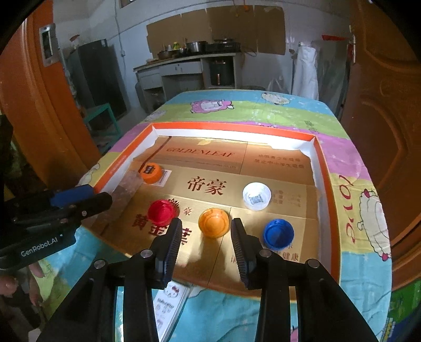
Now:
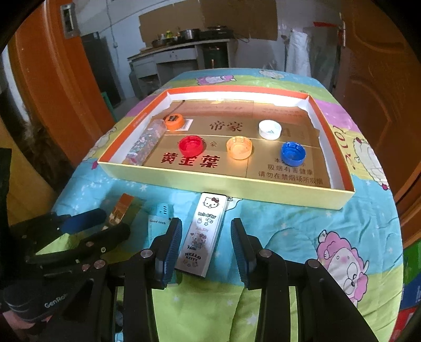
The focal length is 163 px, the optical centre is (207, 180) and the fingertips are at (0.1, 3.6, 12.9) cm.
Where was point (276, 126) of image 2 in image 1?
[264, 192]
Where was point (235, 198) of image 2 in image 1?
[199, 286]
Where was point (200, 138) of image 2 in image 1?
[173, 202]
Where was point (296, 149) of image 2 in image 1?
[285, 227]
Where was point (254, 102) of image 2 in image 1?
[247, 144]
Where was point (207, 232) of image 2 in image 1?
[164, 319]
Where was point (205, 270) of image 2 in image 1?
out of view
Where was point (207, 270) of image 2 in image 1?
out of view
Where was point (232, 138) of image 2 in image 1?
[208, 209]
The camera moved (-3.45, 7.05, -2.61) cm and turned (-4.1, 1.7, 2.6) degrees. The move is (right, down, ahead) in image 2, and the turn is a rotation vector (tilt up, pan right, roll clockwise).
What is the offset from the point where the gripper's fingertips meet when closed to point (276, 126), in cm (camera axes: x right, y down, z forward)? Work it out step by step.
In image 1: (264, 192)
Lens distortion: too large to triangulate
Depth ≈ 19.3 cm
Right of the camera ≈ 9.1 cm
Down from the camera ≈ -7.0 cm
From the fingertips = (right, down, depth) - fingertips = (9.1, -7.0, 19.3) - (0.1, 3.6, 12.9) = (9.0, -10.6, 6.4) cm
Would closing now pinch that exact spot? no
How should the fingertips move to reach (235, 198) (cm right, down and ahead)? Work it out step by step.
In image 1: (199, 286)
Lens distortion: too large to triangulate
Depth ≈ 15.7 cm
Right of the camera = (x - centre x) · depth / focal length = (235 - 207) · 15.7 / 163 = 2.7 cm
Down from the camera = (y - centre y) · depth / focal length = (198 - 180) · 15.7 / 163 = 1.7 cm
From the fingertips = (right, down, depth) - fingertips = (2.7, 1.7, 15.7) - (0.1, 3.6, 12.9) = (2.6, -1.9, 2.8) cm
Would closing now pinch that exact spot? no
